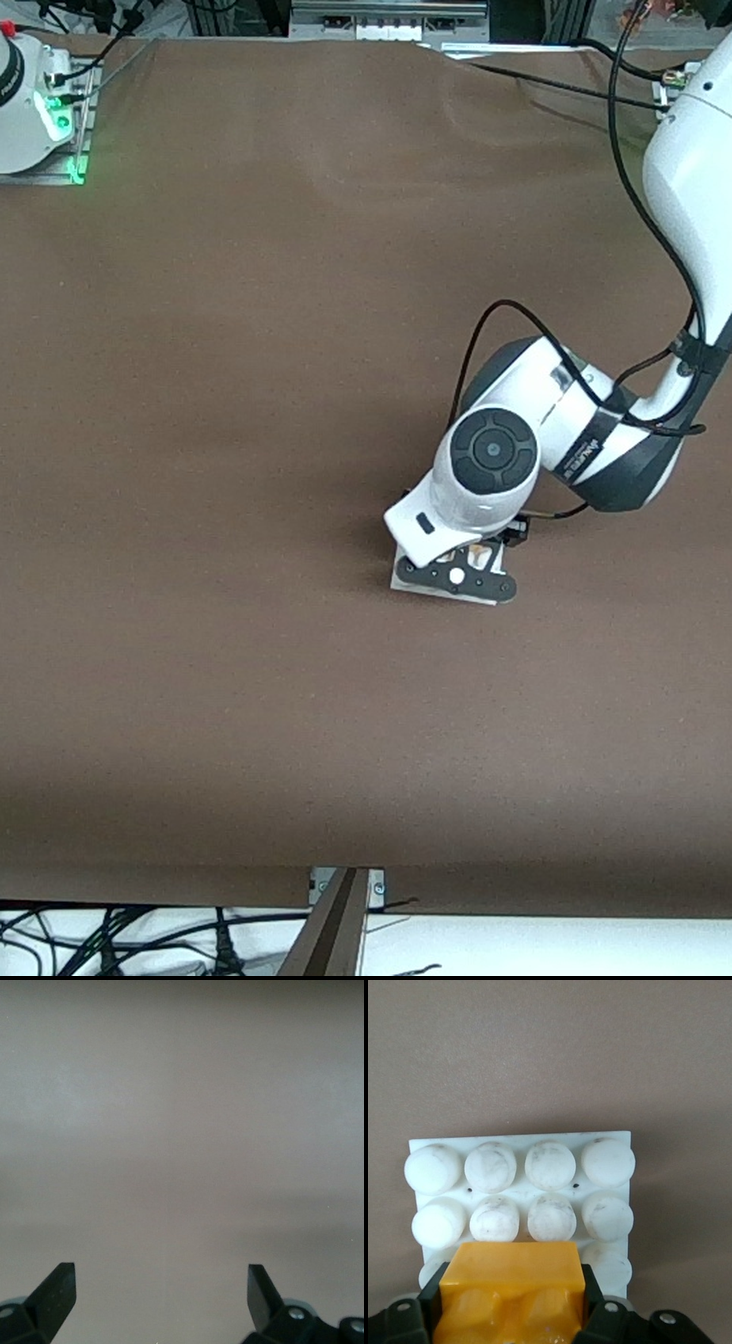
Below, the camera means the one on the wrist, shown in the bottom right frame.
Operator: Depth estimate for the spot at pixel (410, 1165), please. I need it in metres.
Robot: I'd say 0.151 m.
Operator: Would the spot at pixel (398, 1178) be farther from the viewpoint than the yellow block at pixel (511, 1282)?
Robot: yes
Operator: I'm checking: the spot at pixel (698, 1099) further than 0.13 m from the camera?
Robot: yes
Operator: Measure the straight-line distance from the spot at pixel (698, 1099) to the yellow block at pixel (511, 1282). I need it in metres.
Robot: Roughly 0.148 m.
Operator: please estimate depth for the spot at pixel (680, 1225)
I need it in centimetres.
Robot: That's 19.3 cm.
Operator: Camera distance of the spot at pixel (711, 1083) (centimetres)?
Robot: Roughly 17.8 cm from the viewpoint.
